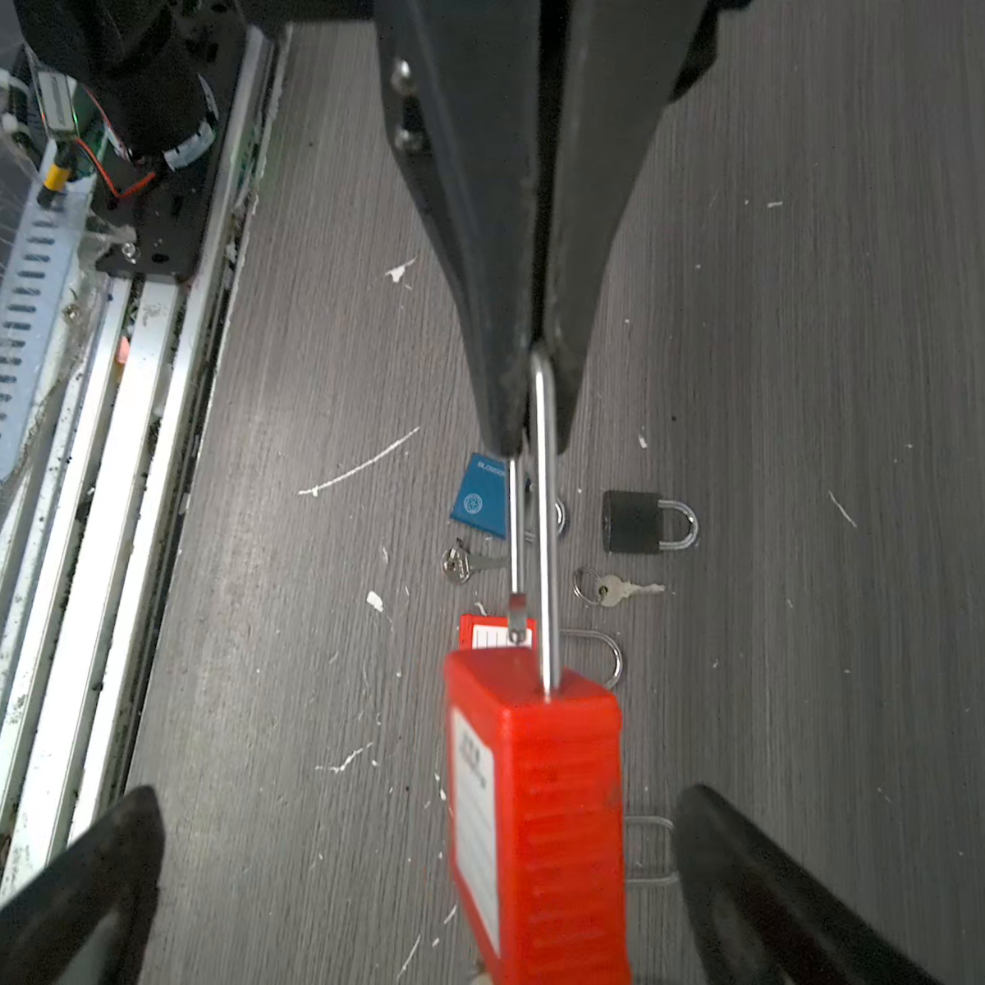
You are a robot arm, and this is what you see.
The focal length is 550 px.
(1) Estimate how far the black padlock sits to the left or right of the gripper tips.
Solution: 4.6 inches right
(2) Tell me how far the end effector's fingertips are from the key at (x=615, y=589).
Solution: 9.3 inches
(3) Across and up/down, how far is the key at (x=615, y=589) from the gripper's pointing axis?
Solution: 4.2 inches right and 3.7 inches down
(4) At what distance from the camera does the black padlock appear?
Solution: 12.1 inches
